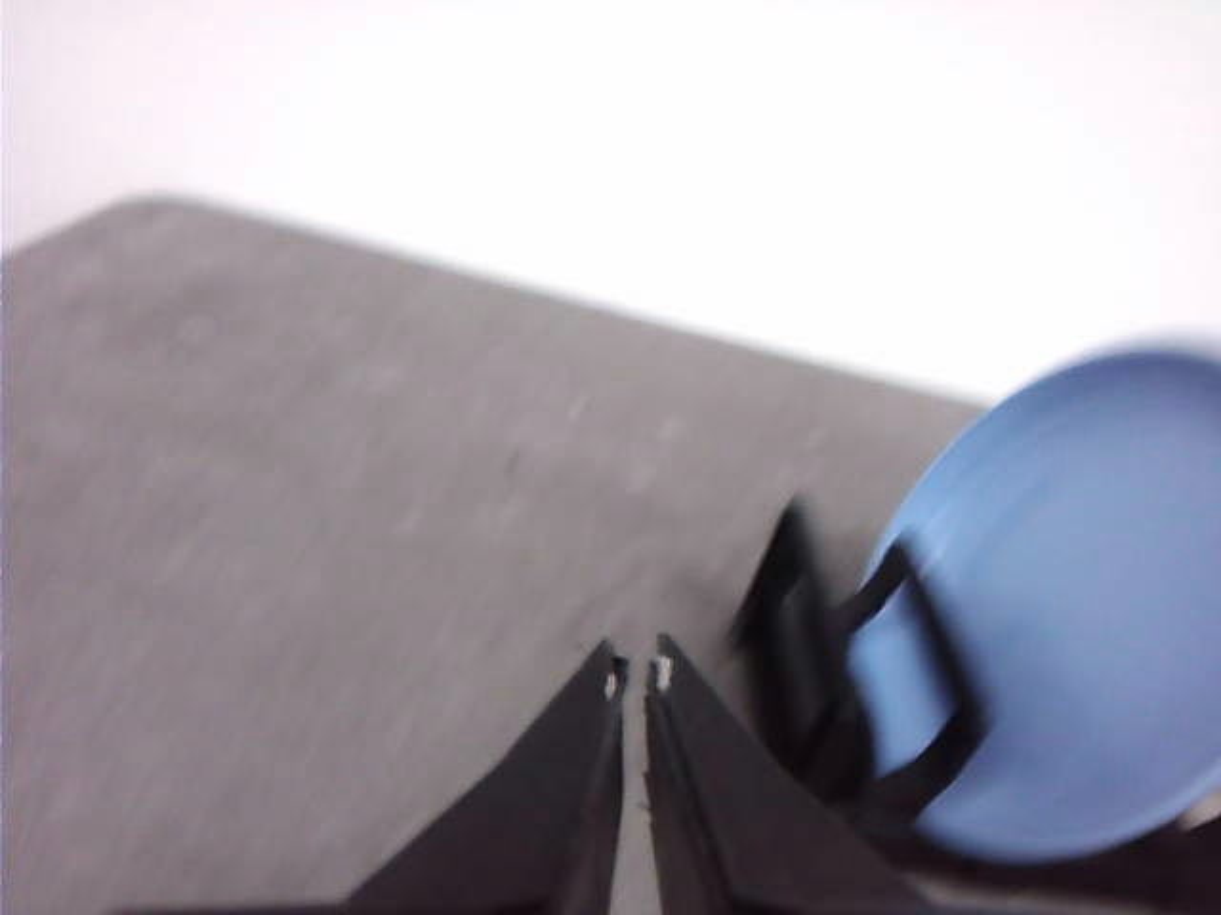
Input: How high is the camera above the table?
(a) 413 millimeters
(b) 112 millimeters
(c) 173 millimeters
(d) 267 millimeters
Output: d
